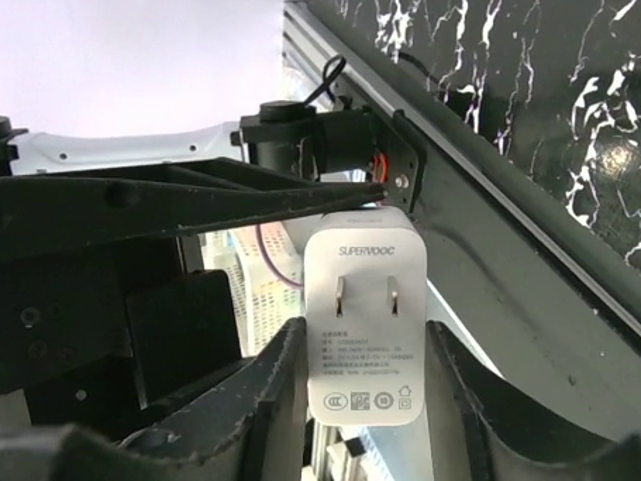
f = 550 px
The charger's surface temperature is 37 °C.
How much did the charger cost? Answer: The photo doesn't show what the charger cost, so I can't tell.
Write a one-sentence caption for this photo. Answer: A white charger with two metal prongs is held by a dark gripper near a black surface with white veins.
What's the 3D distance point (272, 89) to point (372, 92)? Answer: They're about 32.3 centimeters apart.
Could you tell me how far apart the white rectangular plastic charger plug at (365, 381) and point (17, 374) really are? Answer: About 10.2 centimeters apart.
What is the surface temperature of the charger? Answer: The charger's surface temperature is 37 °C.
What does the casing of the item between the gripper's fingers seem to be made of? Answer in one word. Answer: Plastic
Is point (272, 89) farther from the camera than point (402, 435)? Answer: yes
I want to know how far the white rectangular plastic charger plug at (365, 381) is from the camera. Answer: It's roughly 14.5 centimeters from the lens.
